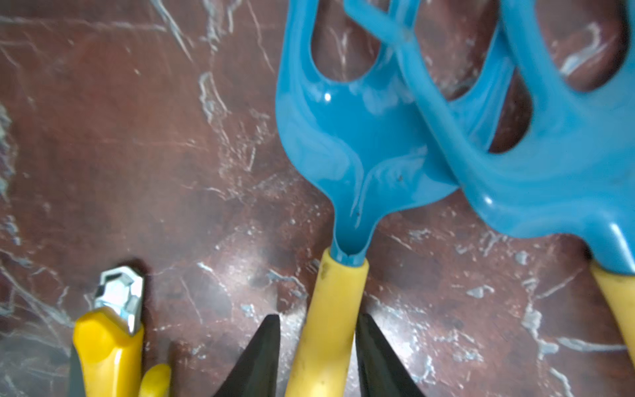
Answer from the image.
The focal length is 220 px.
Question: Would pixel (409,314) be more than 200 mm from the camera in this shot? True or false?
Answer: False.

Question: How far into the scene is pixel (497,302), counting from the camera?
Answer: 91 mm.

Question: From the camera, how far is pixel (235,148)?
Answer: 90 mm.

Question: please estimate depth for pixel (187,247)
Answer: 103 mm.

